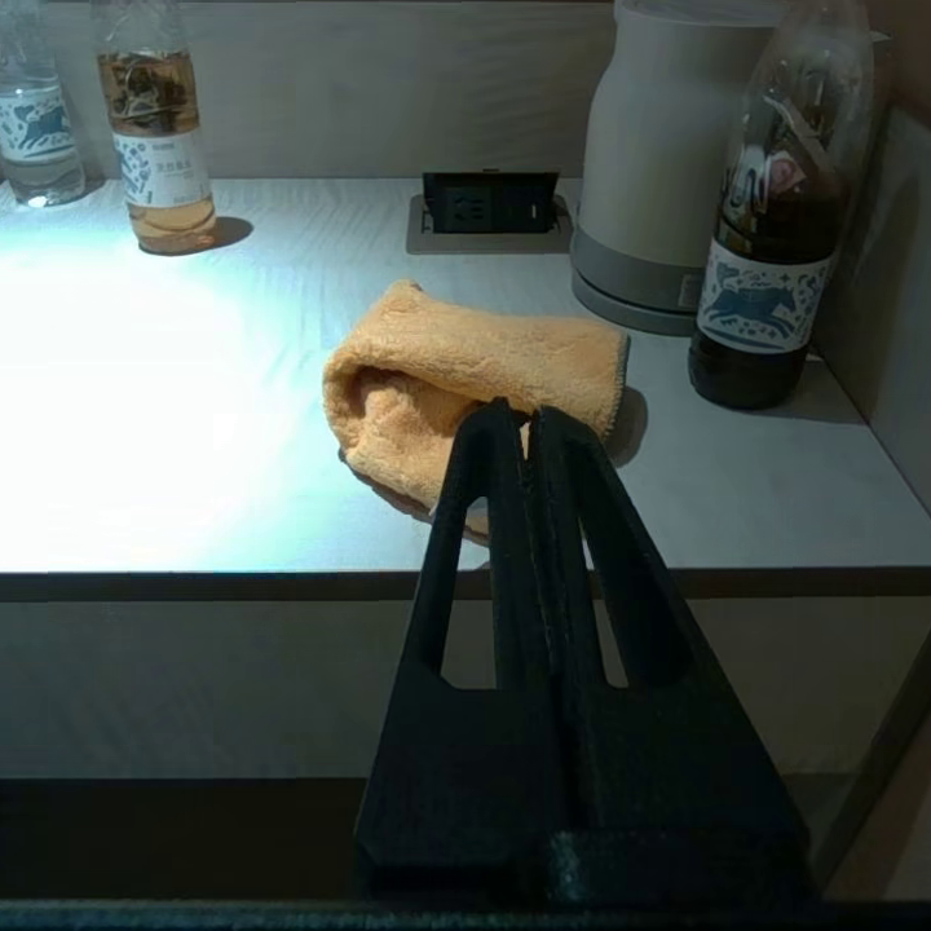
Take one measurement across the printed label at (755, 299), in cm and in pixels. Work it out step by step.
Physical size: about 5.9 cm
Opposite edges: (702, 293), (816, 307)
Size in pixels = sqrt((816 - 702)^2 + (307 - 293)^2) = 115 px
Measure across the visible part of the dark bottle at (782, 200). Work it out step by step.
Physical size: about 6.2 cm
Opposite edges: (724, 186), (847, 216)
Size in pixels = sqrt((847 - 724)^2 + (216 - 186)^2) = 127 px
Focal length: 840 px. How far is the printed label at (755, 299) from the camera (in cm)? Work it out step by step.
Depth = focal length * physical size / size in pixels = 840 * 5.9 / 115 = 43.1 cm
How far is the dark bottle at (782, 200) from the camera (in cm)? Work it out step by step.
Depth = focal length * physical size / size in pixels = 840 * 6.2 / 127 = 41.0 cm
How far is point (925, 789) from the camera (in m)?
0.471
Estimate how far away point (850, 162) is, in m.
0.401
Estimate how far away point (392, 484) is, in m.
0.411
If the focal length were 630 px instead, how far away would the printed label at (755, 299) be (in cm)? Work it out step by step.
Depth = focal length * physical size / size in pixels = 630 * 5.9 / 115 = 32.3 cm
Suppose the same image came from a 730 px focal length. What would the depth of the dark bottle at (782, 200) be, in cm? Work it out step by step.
Depth = focal length * physical size / size in pixels = 730 * 6.2 / 127 = 35.6 cm
